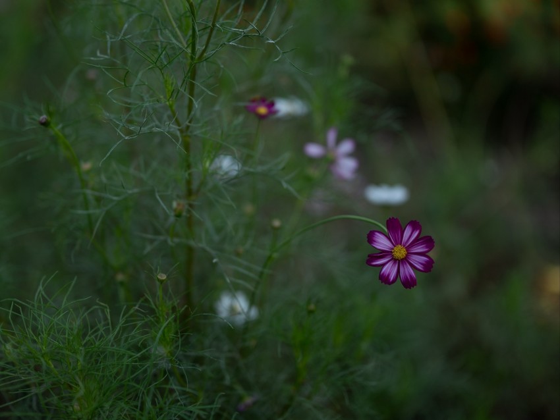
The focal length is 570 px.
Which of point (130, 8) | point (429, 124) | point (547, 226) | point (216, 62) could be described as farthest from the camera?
point (429, 124)

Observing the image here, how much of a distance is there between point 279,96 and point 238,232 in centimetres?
67

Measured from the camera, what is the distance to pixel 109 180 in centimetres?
112

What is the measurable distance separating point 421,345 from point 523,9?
1898 mm

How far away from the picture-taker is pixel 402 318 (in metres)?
1.44

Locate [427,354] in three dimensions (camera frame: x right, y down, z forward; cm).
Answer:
(38, 37, 149)

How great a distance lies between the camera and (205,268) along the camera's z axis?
49.0 inches

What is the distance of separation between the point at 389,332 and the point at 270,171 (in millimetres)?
566

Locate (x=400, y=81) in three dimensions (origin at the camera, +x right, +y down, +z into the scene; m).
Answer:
(0.61, -0.65, 2.92)

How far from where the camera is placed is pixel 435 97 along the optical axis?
265 centimetres

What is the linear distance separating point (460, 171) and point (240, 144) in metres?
1.14

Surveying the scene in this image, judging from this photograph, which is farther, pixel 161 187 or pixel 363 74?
pixel 363 74

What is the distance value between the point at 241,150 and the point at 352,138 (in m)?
0.55

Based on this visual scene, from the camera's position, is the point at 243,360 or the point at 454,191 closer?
the point at 243,360

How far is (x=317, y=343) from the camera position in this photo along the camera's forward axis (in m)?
0.98

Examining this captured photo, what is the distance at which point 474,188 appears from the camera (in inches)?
83.8

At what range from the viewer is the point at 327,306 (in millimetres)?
1179

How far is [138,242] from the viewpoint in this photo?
1095 mm

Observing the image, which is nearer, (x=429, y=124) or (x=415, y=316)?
(x=415, y=316)

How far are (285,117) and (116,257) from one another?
60 centimetres

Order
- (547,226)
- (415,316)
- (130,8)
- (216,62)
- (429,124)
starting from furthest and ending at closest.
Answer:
1. (429,124)
2. (547,226)
3. (415,316)
4. (130,8)
5. (216,62)

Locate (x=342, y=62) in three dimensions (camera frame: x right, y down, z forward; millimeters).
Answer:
(133, -311, 1214)

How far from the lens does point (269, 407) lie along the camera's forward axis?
101cm
